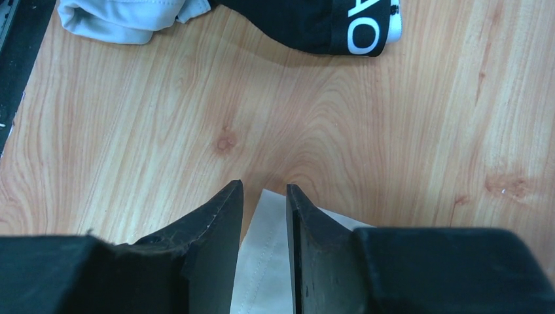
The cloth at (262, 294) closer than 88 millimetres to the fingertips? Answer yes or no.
yes
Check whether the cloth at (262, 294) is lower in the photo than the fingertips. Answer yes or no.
yes
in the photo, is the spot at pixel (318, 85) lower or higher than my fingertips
higher
